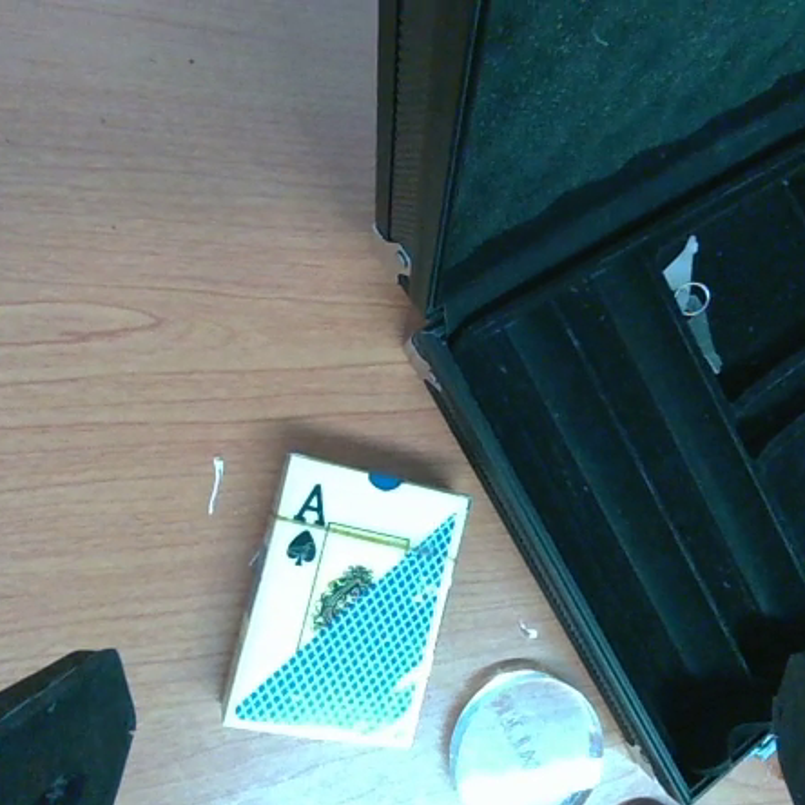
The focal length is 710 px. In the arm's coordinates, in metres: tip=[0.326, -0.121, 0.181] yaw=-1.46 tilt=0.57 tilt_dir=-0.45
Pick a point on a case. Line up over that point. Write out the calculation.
Case: at (771, 497)
Spot straight below the gripper: (309, 562)
Gap right in the image ≈ 0.186 m
Gap up in the image ≈ 0.019 m
Image right, in the arm's axes = (cos(yaw), sin(yaw)) = (cos(-1.46), sin(-1.46)) = (0.111, -0.994)
Image up, in the arm's axes = (-sin(yaw), cos(yaw)) = (0.994, 0.111)
Move = gap right · image right + gap up · image up = 0.186 · (0.111, -0.994) + 0.019 · (0.994, 0.111) = (0.040, -0.183) m
New position = tip + move = (0.326, -0.121) + (0.040, -0.183) = (0.366, -0.304) m
Distance to move = √(0.040² + (-0.183)²) = 0.187 m
Lined up to begin with (within 0.02 m)? 0.187 ≥ 0.02, so no
